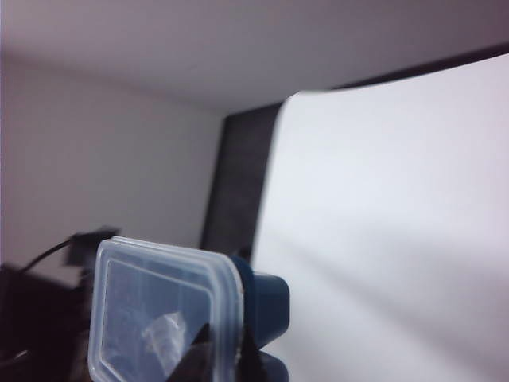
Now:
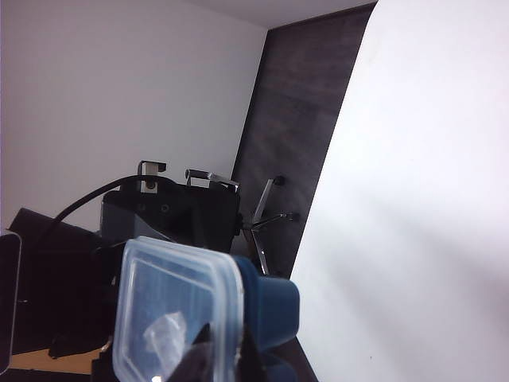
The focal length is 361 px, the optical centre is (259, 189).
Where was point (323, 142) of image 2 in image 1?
hidden
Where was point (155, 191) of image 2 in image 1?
moved
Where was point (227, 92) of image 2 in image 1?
[190, 173]
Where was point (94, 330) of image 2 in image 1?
moved
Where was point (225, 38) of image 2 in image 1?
[186, 125]
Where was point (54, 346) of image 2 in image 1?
on the gripper
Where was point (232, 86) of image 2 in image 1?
[194, 167]
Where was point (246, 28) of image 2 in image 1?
[205, 116]
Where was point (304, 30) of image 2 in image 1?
[256, 116]
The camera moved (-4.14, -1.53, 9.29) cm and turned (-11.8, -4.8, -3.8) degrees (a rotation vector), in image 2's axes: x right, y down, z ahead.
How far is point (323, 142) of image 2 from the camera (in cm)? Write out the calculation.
Same point in image 1: hidden, so can't triangulate
Depth by eye ≈ 168.5 cm
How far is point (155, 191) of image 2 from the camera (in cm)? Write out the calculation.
Same point in image 1: it moved, so can't triangulate
Depth by eye ≈ 25.0 cm
